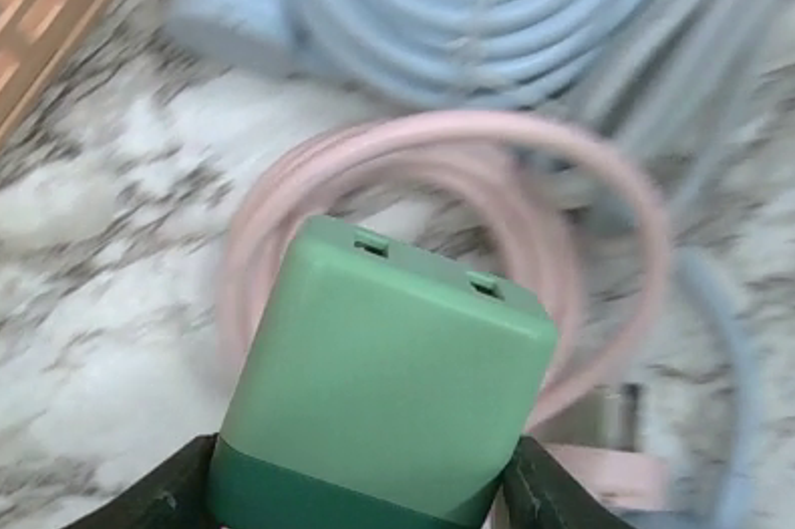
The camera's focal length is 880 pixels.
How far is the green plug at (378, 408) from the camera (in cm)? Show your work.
Physical span ≈ 3.8 cm
Opposite edges: (248, 360), (510, 457)
Span in pixels = sqrt((510 - 248)^2 + (457 - 360)^2) = 279 px
Depth = focal length * physical span / span in pixels = 880 * 3.8 / 279 = 12.0 cm
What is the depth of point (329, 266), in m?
0.114
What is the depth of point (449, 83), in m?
0.222
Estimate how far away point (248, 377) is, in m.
0.119
